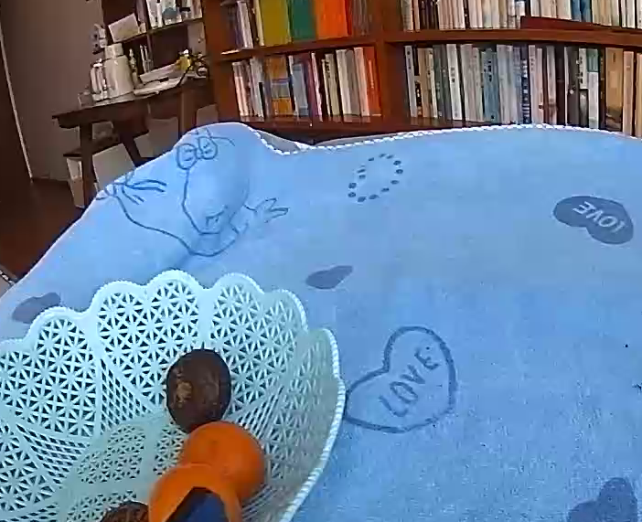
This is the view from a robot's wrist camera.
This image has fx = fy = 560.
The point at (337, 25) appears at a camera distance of 164.9 cm.
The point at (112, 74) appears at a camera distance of 237.9 cm.
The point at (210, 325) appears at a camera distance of 31.2 cm.
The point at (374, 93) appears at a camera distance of 161.3 cm.
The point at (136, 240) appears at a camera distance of 40.5 cm.
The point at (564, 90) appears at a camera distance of 121.2 cm.
